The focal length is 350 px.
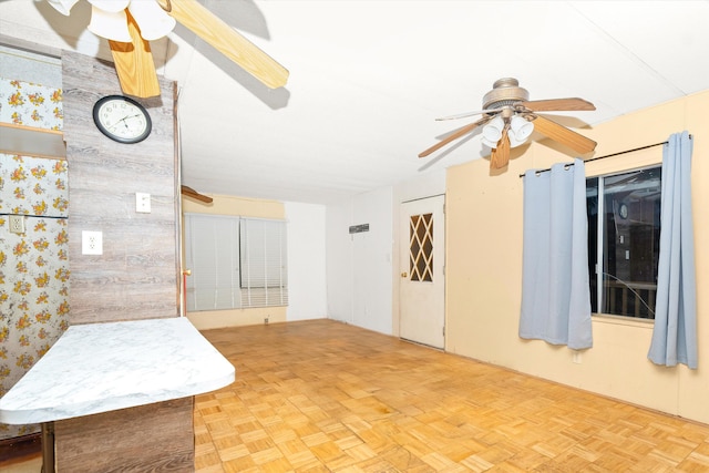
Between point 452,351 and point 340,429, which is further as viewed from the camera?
point 452,351

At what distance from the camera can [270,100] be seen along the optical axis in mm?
2523

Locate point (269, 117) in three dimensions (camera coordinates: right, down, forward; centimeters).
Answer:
(-70, -98, 284)

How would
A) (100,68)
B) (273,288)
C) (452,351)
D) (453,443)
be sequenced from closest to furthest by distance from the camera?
(100,68) < (453,443) < (452,351) < (273,288)

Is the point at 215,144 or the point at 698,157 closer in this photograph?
the point at 698,157

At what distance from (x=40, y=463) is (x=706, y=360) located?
4.49 metres

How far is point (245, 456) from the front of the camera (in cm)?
211

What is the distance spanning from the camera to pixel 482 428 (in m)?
2.44

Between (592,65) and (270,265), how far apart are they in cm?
560

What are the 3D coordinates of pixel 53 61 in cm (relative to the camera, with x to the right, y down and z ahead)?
(-178, -104, 204)

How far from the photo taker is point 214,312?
19.6ft

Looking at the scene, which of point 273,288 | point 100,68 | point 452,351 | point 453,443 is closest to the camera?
point 100,68

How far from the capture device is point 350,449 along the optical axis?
2.18 m

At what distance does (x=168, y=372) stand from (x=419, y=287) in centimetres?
414

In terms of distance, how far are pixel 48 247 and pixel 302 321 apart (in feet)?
15.3

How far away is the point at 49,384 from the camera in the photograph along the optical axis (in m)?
0.92

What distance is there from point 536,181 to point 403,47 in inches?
88.2

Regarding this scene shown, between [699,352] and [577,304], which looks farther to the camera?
[577,304]

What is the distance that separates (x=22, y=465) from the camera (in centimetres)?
213

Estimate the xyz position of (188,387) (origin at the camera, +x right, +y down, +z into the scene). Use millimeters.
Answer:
(-457, 416, 953)

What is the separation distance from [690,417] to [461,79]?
115 inches

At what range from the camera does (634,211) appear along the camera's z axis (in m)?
2.95

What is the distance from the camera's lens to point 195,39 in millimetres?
1796
